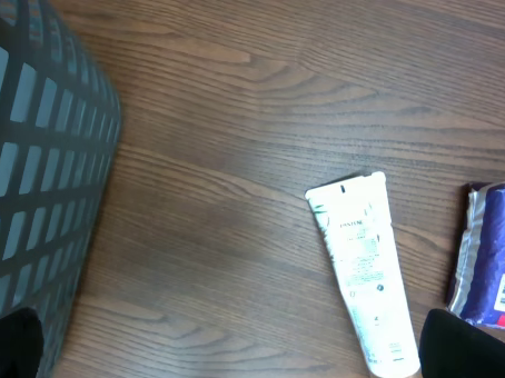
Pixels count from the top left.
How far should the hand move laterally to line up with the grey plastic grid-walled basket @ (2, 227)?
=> left: 109 millimetres
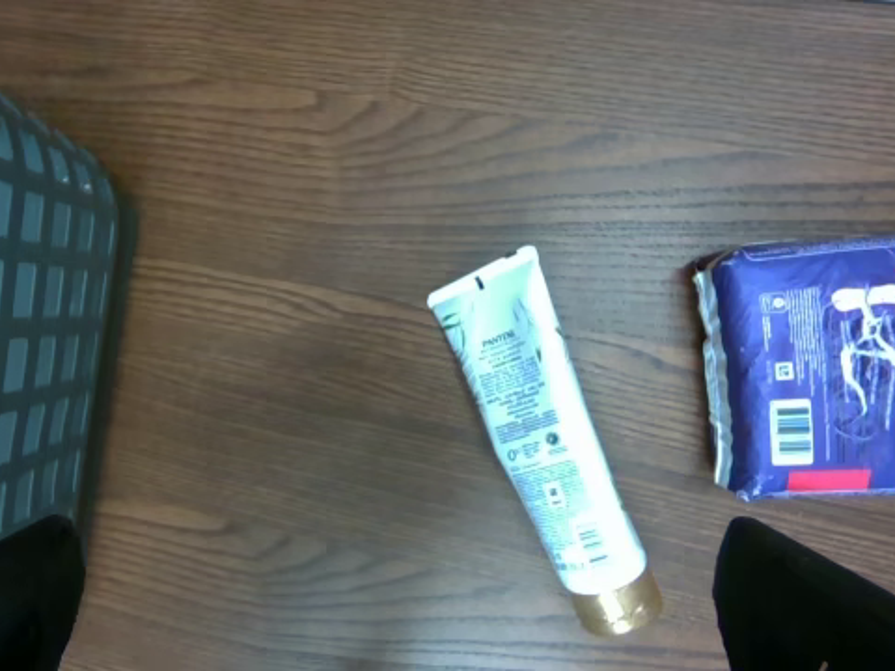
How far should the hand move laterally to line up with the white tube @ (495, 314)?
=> right: 61 millimetres
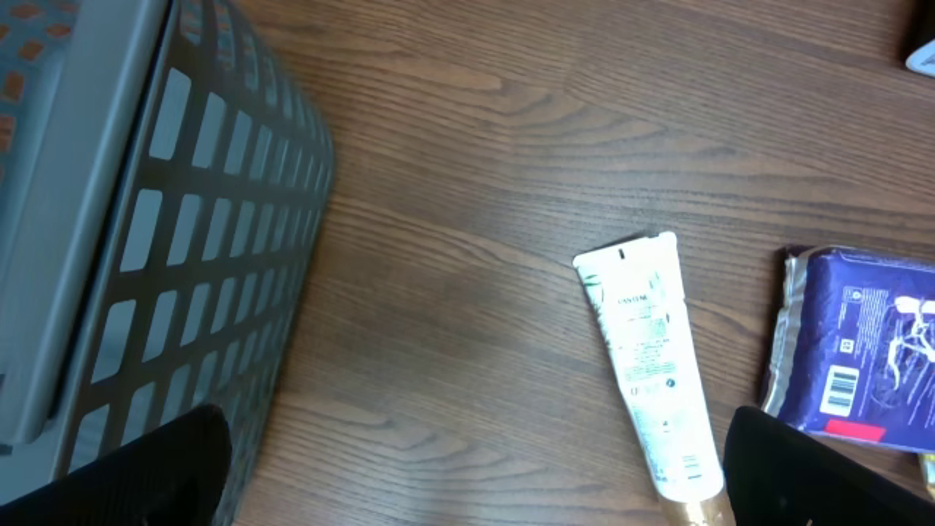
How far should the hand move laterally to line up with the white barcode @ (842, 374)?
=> right: 250 millimetres
